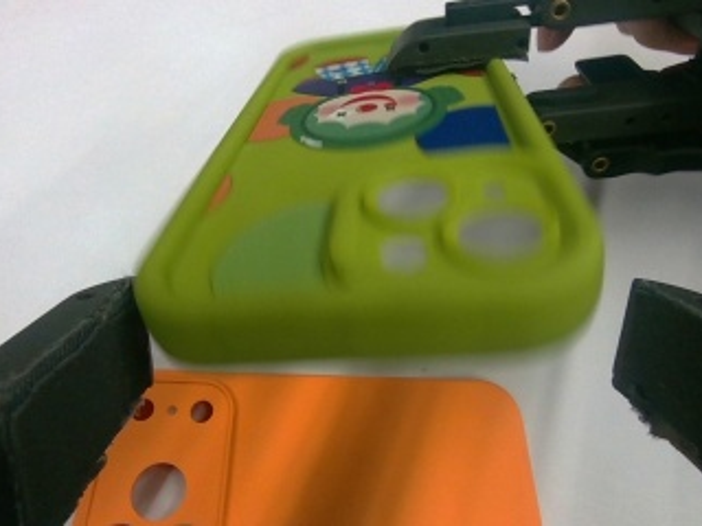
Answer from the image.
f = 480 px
For this image, determine the depth of the point at (492, 373). In cm, please.
=> roughly 20.1 centimeters
the depth at the point at (310, 36) in cm?
=> roughly 29.9 centimeters
Which one is closer to the lens, the point at (86, 505) or the point at (163, 176), in this image?
=> the point at (86, 505)
how far away is the point at (110, 86) from the camera in this shot
In cm, please.
=> roughly 26.0 centimeters
From where this photo was taken, how far away is the point at (159, 90) in cm?
=> roughly 26.2 centimeters
How far is the point at (117, 156) from where the picture was taken in cm?
=> roughly 23.6 centimeters
Work out how far the point at (159, 90) is from the point at (86, 505). In cm, please.
=> roughly 20.8 centimeters
